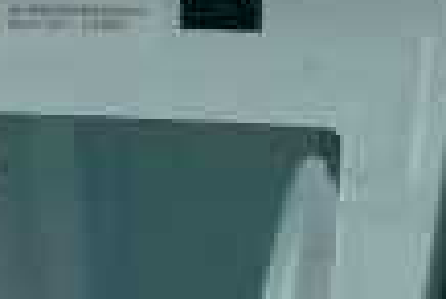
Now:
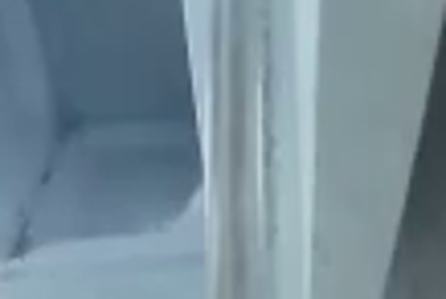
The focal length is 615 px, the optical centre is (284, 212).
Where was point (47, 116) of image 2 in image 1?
out of view
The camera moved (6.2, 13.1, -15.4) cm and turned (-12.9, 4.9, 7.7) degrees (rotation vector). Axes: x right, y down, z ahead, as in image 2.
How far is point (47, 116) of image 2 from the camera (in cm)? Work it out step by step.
In image 1: out of view, so can't triangulate
Depth ≈ 62.5 cm
